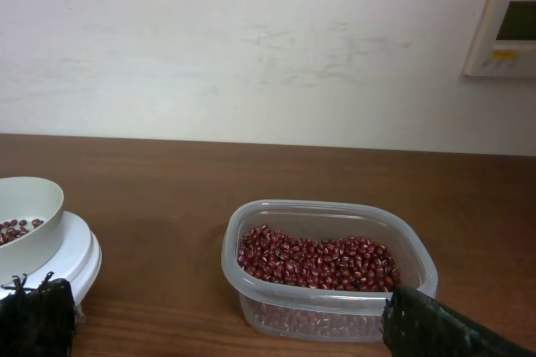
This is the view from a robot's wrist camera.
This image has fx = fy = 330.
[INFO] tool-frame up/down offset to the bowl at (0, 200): Down by 3 inches
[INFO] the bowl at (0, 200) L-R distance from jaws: Left by 9 inches
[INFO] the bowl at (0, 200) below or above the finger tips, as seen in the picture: Above
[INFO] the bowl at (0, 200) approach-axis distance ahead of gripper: 8 inches
